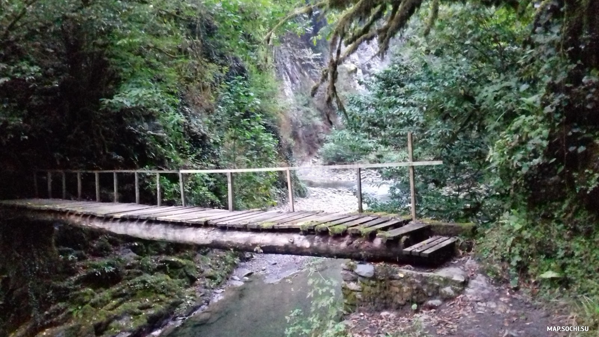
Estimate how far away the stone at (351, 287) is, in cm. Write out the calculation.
Edge pixels: (341, 283), (361, 288)
Real size: about 26.4 cm
Apparent size = sqrt((361 - 341)^2 + (288 - 283)^2) = 21 px
Focal length: about 400 px
Distance from the camera = focal length * real size / apparent size = 400 * 26.4 / 21 = 502.9 cm
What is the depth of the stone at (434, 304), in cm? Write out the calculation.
Edge pixels: (423, 306), (442, 302)
Real size: about 21.0 cm
Apparent size = sqrt((442 - 423)^2 + (306 - 302)^2) = 19 px
Distance from the camera = focal length * real size / apparent size = 400 * 21.0 / 19 = 442.1 cm
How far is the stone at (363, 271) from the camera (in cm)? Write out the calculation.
Edge pixels: (353, 270), (374, 270)
Real size: about 26.1 cm
Apparent size = 374 - 353 = 21 px
Distance from the camera = focal length * real size / apparent size = 400 * 26.1 / 21 = 497.1 cm
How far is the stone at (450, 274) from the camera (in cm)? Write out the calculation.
Edge pixels: (438, 270), (466, 280)
Real size: about 32.1 cm
Apparent size = sqrt((466 - 438)^2 + (280 - 270)^2) = 30 px
Distance from the camera = focal length * real size / apparent size = 400 * 32.1 / 30 = 428.0 cm
